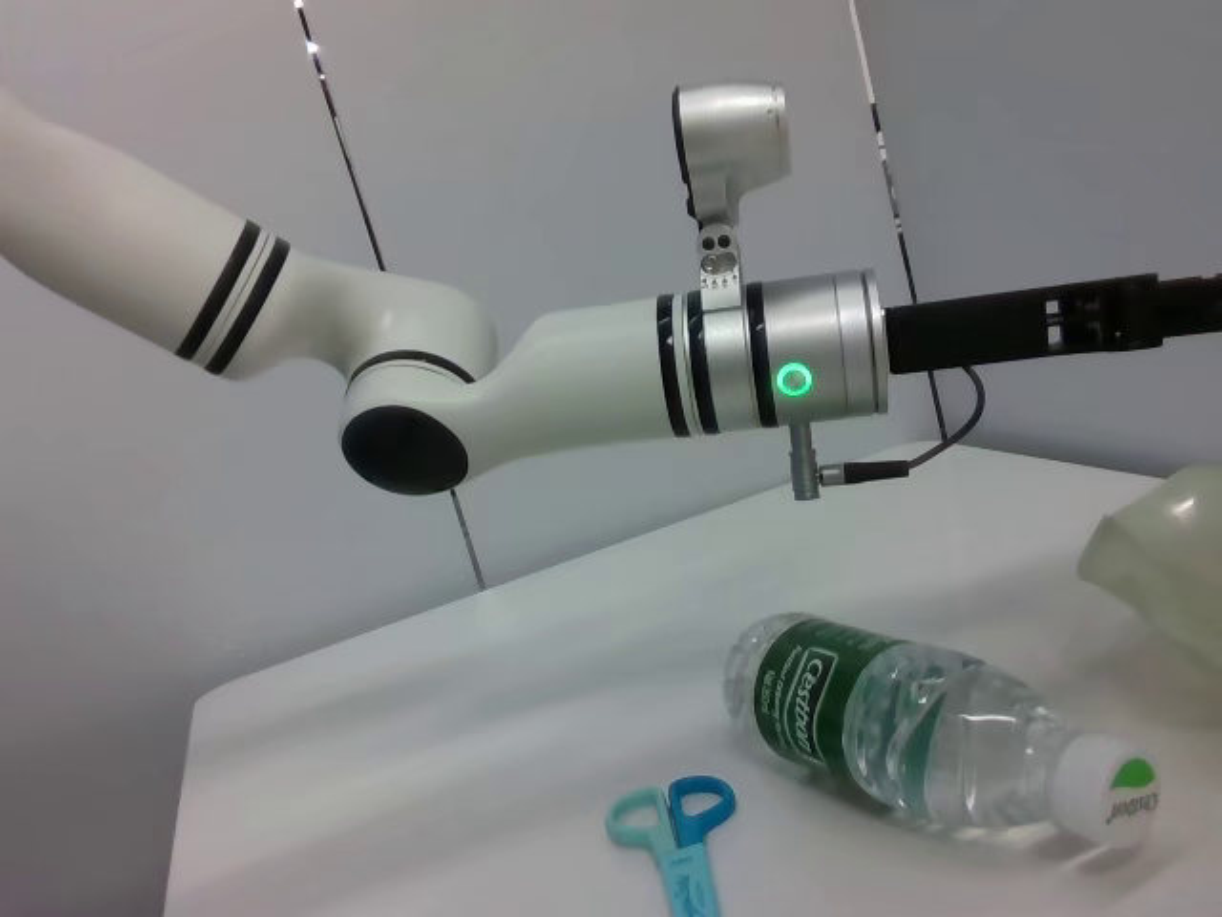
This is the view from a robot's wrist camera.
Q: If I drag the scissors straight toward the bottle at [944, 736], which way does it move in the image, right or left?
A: Right
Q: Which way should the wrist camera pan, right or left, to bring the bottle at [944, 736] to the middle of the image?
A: Right
